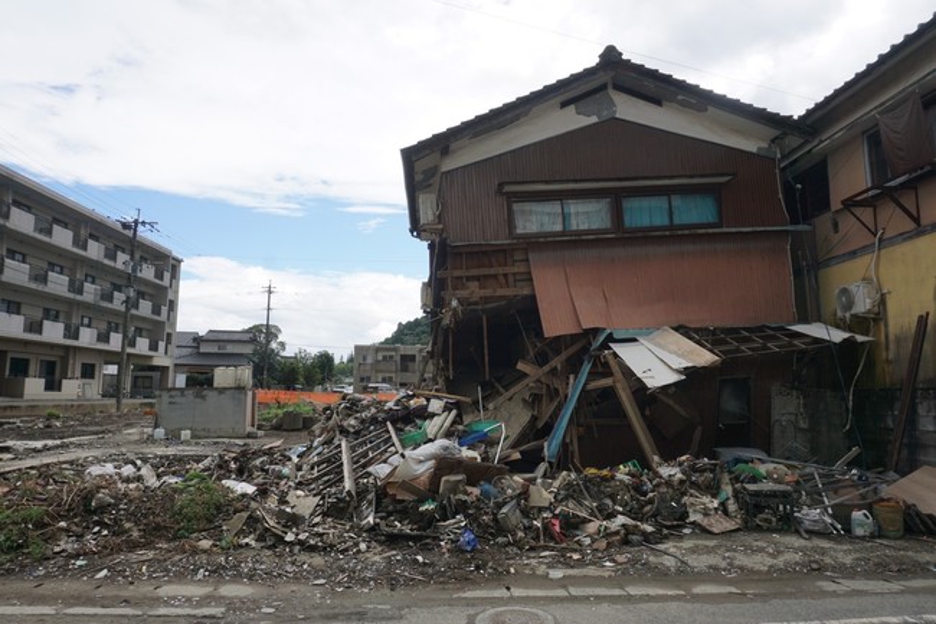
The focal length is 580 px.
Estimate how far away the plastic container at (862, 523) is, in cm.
737.9
